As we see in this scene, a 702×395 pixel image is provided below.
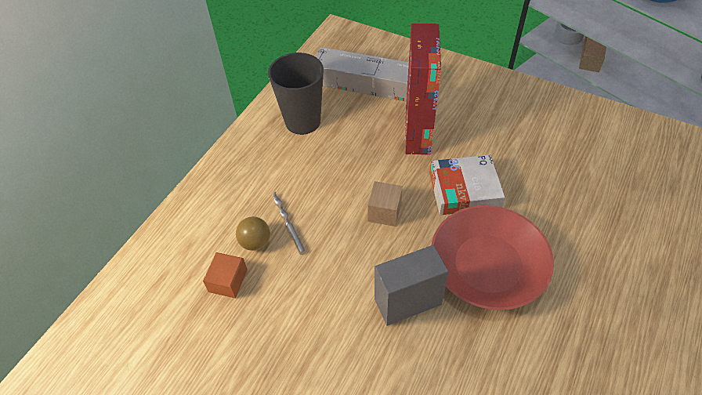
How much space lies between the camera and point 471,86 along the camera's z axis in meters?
0.891

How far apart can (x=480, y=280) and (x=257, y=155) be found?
35.8 cm

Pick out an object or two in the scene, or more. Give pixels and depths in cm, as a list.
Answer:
- plate (493, 257): 70.2 cm
- block (385, 203): 71.6 cm
- ball (252, 233): 69.3 cm
- cup (298, 100): 77.4 cm

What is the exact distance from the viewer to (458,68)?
36.10 inches

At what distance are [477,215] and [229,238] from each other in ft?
1.047

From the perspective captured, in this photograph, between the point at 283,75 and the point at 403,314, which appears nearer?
the point at 403,314

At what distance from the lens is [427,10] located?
7.538 feet

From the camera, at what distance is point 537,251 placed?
69.2 cm

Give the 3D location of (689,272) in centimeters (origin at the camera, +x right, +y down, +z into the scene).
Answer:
(40.9, 9.0, 68.6)

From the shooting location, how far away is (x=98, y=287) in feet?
2.294

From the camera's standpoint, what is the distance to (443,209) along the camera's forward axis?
73.7 centimetres

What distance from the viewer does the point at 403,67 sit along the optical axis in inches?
34.09

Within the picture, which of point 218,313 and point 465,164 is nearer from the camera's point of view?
point 218,313

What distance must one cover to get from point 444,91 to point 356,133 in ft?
0.534

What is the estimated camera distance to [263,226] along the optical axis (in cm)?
70.2

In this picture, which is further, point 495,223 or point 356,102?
point 356,102

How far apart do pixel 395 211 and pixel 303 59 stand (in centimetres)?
26.2

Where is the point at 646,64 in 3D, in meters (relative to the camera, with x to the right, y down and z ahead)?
(0.845, -0.380, 1.626)
